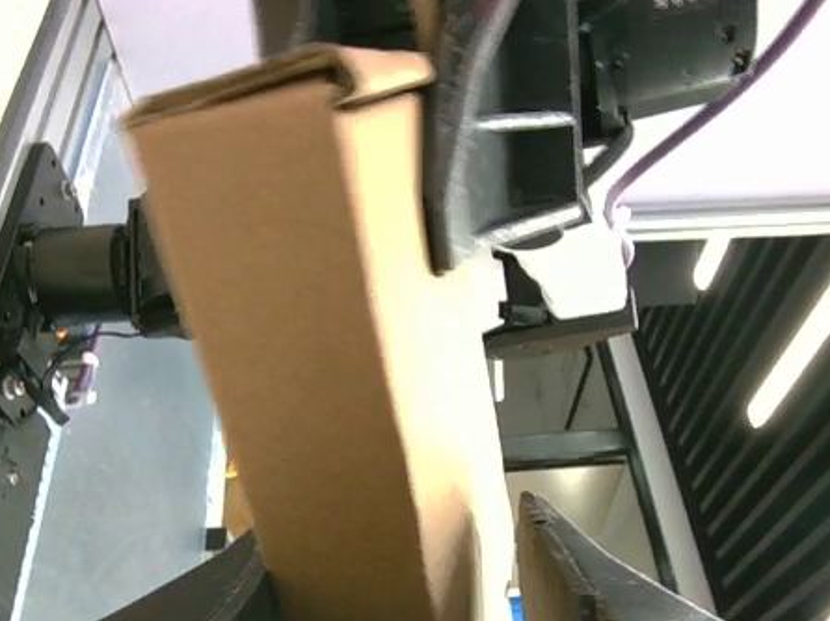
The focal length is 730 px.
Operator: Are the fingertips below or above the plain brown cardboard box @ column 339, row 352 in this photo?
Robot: Below
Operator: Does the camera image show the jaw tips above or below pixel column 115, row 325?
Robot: Below
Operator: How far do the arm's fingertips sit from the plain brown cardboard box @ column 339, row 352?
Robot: Around 70 millimetres
